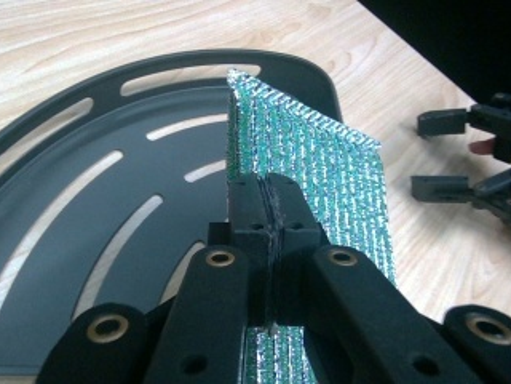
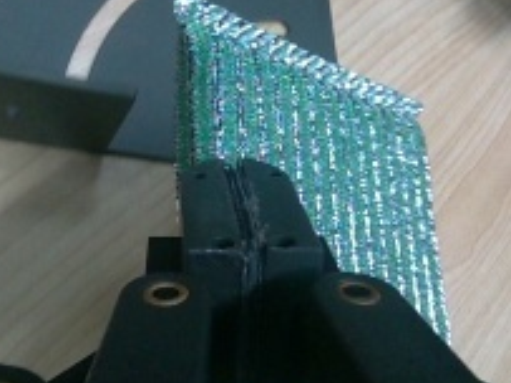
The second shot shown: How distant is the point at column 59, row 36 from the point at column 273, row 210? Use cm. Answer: 13.4 centimeters
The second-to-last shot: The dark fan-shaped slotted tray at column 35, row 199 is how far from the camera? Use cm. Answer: 18.7 centimeters
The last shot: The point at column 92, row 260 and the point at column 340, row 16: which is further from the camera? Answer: the point at column 340, row 16
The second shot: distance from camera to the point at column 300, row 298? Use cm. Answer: 8.1 centimeters
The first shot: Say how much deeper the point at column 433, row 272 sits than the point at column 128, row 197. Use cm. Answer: 6.2 centimeters
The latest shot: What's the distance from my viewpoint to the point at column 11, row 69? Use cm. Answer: 13.5 centimeters
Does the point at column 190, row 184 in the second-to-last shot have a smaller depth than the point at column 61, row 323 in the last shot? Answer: no
